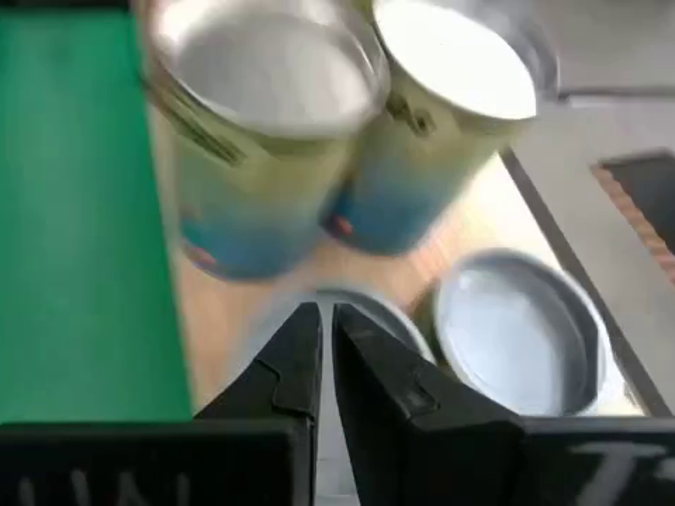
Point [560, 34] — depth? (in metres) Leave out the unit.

2.374

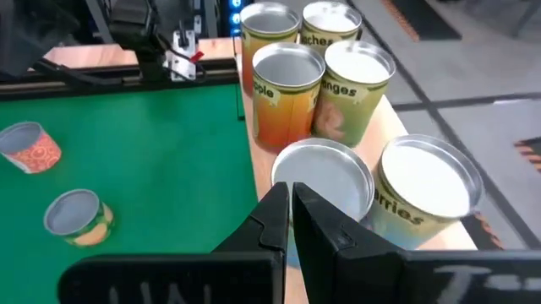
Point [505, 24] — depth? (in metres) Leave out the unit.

2.616

